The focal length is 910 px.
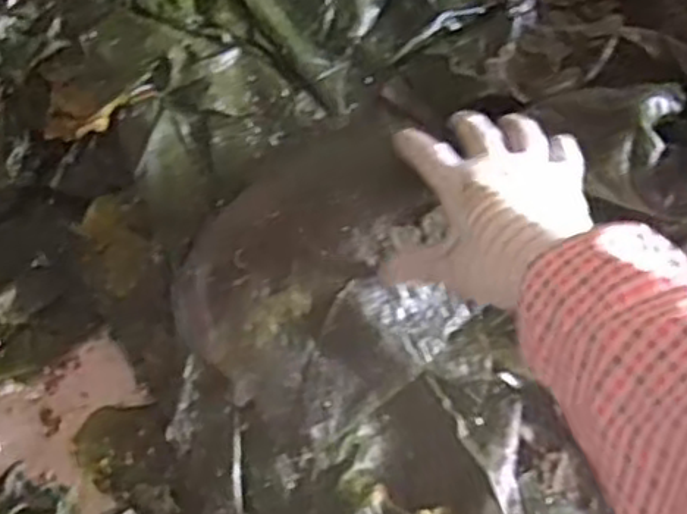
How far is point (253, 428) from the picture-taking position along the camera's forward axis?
603 millimetres

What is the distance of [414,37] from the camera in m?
0.707

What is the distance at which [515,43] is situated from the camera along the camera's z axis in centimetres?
72.1

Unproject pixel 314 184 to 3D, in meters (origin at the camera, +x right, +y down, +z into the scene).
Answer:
(-0.020, -0.050, 0.622)

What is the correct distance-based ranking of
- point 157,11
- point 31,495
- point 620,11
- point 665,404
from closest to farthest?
point 665,404, point 31,495, point 157,11, point 620,11

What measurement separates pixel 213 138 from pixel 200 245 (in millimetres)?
97

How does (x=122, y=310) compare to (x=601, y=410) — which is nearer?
(x=601, y=410)

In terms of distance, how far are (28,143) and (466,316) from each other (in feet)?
1.106

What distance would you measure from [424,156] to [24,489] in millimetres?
337

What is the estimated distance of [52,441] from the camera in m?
0.614

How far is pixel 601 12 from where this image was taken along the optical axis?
0.810m

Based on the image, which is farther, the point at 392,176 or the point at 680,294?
the point at 392,176

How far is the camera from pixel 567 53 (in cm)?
71.4

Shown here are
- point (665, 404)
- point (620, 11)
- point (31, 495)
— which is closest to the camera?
point (665, 404)

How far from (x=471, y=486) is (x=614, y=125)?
0.264 meters

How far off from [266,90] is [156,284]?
174 mm

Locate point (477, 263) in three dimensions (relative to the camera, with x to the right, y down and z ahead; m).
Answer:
(0.080, 0.003, 0.553)

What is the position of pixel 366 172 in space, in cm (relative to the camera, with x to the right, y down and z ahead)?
(1.5, -5.8, 62.5)

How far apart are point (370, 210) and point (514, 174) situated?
102 mm

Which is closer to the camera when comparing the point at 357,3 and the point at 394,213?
the point at 394,213

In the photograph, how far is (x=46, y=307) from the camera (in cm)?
63.8

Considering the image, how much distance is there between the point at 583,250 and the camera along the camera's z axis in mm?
485

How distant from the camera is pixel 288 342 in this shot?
23.76 inches
